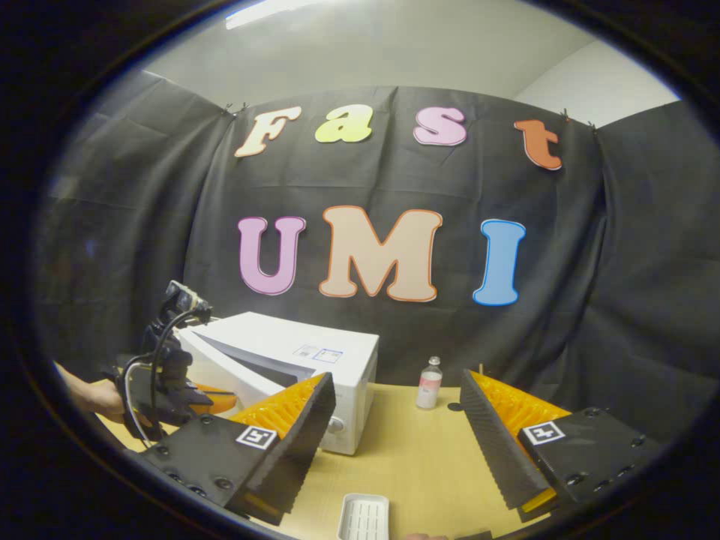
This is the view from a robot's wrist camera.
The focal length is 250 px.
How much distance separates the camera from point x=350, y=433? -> The camera is 34.2 cm from point x=350, y=433.
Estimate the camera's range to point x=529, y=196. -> Somewhere near 58.8 cm.
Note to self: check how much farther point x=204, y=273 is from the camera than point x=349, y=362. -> Approximately 37.1 cm.
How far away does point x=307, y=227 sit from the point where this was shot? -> Approximately 72.3 cm.
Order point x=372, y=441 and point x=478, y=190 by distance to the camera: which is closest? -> Should be point x=372, y=441.
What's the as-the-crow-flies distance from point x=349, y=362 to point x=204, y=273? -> Close to 72.1 cm.
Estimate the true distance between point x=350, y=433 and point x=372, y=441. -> roughly 13.7 cm
